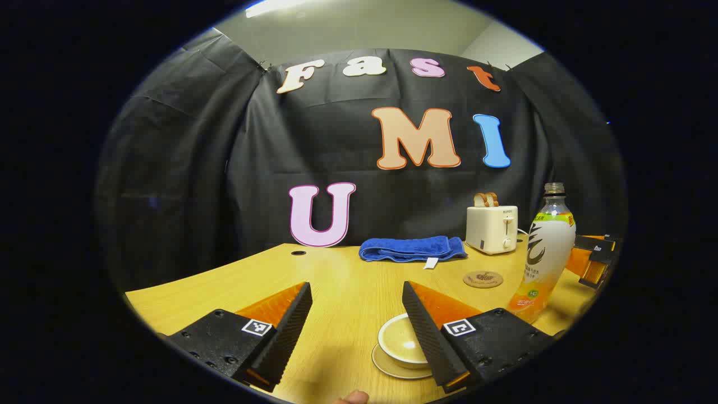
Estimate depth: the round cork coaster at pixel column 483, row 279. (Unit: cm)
27.8 cm
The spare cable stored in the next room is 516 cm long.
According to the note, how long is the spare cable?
The spare cable is 516 cm long.
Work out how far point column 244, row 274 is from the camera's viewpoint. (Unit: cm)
34.4 cm
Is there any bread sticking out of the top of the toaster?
Yes, bread is sticking out of the top of the toaster.
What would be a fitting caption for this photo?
A two-jawed gripper reaches over a wooden table in front of a black curtain decorated with colourful letters.
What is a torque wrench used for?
A torque wrench is used to tighten a nut or bolt to a specific torque.
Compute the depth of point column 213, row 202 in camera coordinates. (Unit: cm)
60.7 cm
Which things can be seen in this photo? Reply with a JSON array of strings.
["gripper jaws", "cup", "saucer", "bottle", "toaster", "bread", "folded towel", "round coaster", "decorative letters", "black curtain", "table"]
